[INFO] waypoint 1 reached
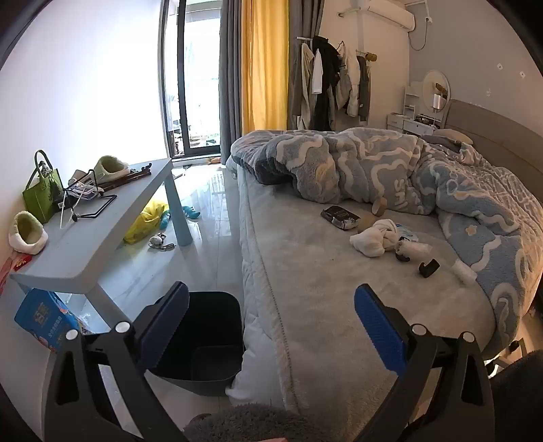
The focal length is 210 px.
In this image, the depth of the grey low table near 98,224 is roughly 399 mm.
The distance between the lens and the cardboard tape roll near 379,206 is 440 mm.
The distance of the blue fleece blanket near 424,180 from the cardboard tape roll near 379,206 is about 197 mm.
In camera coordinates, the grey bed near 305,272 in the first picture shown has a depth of 301 mm.
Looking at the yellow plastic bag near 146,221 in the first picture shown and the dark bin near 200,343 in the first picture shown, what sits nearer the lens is the dark bin.
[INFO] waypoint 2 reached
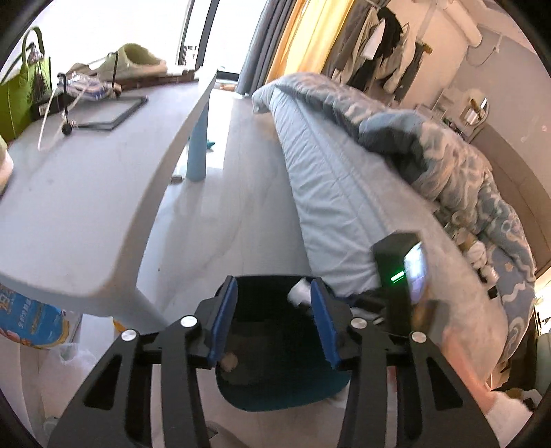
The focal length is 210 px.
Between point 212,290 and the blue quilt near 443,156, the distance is 666 mm.
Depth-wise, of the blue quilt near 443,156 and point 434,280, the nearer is point 434,280.
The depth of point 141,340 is 65 mm.
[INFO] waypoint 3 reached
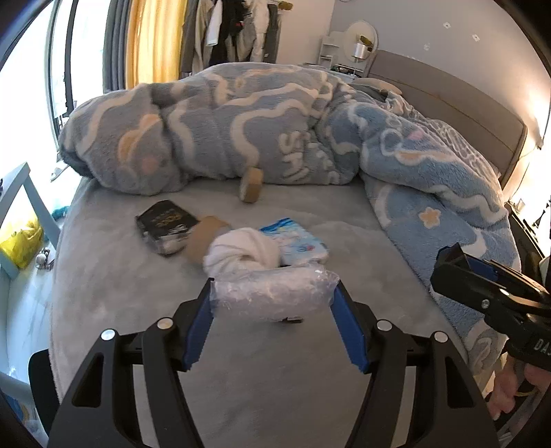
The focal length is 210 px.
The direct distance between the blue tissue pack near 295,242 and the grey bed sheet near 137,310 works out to 166 mm.
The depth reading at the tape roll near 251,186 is 260 mm.
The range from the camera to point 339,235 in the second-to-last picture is 403 mm.
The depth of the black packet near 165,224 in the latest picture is 209 mm.
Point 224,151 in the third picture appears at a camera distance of 260 mm.
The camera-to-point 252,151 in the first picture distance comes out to 679 mm.
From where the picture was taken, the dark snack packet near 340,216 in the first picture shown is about 417 mm away.
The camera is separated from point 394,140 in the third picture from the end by 512 mm.
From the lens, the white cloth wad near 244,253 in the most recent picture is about 165 mm away.
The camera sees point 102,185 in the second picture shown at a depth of 157 mm.
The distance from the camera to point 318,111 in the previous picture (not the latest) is 550 mm.
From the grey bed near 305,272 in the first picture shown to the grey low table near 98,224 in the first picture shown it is 502 mm.
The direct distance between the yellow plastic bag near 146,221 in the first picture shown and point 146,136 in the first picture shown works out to 1032 mm.
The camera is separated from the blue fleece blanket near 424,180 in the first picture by 459 mm.
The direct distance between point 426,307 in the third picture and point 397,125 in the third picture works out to 249 mm.
